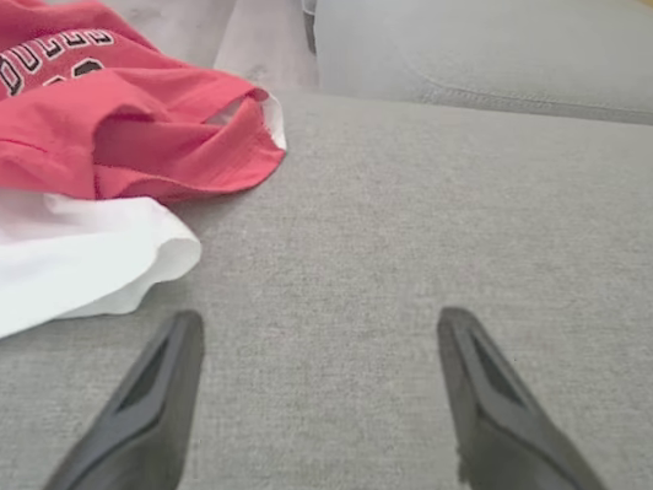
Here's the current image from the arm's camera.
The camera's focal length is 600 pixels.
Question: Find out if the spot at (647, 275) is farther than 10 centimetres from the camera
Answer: Yes

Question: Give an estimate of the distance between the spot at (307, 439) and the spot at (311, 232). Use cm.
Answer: I get 10.0 centimetres.

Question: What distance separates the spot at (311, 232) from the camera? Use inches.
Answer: It's roughly 9.7 inches from the lens.

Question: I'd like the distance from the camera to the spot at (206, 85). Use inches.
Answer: Depth: 11.8 inches.

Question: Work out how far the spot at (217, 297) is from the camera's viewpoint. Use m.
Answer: Estimated at 0.208 metres.

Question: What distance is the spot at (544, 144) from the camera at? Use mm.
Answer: Somewhere near 362 millimetres.

